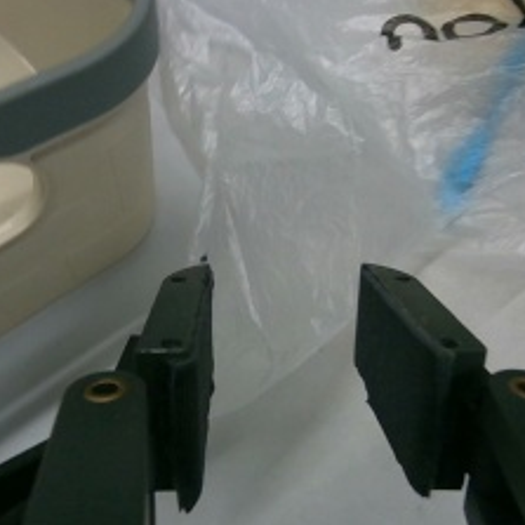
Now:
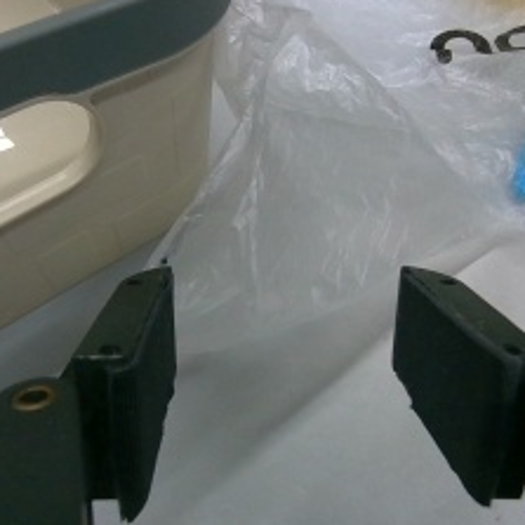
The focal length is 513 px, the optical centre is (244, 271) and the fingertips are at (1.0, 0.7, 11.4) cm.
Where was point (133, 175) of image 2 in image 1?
[79, 216]
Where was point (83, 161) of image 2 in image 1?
[28, 210]
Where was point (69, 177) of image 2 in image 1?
[16, 225]
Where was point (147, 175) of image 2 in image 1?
[93, 214]
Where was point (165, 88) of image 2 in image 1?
[101, 142]
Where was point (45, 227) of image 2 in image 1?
out of view
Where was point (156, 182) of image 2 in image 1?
[103, 219]
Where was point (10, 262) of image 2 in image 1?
out of view
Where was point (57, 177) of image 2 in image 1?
[5, 226]
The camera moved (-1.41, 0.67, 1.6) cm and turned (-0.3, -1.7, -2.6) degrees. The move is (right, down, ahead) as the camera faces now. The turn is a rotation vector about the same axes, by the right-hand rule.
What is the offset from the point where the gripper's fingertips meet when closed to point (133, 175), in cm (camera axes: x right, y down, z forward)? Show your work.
Same point in image 1: (79, 216)
Lens distortion: small
Without the rotation = (79, 216) rotated by (0.3, 1.7, 2.6) degrees = (98, 207)
Shift in x = 98 - 133 = -35 px
Pixels from centre = 98 - 244 = -146 px
Depth = (focal length * move right - pixels from centre * move ahead) / shift = (513 * (-1.41) - (-146) * 1.6) / (-35) = (-723.33 - (-233.6)) / (-35) = -489.73 / (-35) = 14.0 cm
Right of the camera = (x - centre x) * depth / focal length = (133 - 244) * 14.0 / 513 = -3.0 cm
Down from the camera = (y - centre y) * depth / focal length = (175 - 271) * 14.0 / 513 = -2.6 cm
Offset = (right, down, depth) - fingertips = (-3.0, -2.6, 14.0) - (1.0, 0.7, 11.4) = (-4.0, -3.3, 2.6) cm
Between the fingers? no
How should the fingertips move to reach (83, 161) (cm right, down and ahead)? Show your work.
Same point in image 1: (28, 210)
Lens distortion: small
Without the rotation = (28, 210) rotated by (0.3, 1.7, 2.6) degrees = (49, 199)
Shift in y = 199 - 161 = 38 px
Pixels from centre = 199 - 271 = -72 px
Depth = (focal length * move down - pixels from centre * move ahead) / shift = (513 * 0.67 - (-72) * 1.6) / 38 = (343.71 - (-115.2)) / 38 = 458.91 / 38 = 12.1 cm
Right of the camera = (x - centre x) * depth / focal length = (83 - 244) * 12.1 / 513 = -3.8 cm
Down from the camera = (y - centre y) * depth / focal length = (161 - 271) * 12.1 / 513 = -2.6 cm
Offset = (right, down, depth) - fingertips = (-3.8, -2.6, 12.1) - (1.0, 0.7, 11.4) = (-4.8, -3.3, 0.7) cm
Between the fingers? no
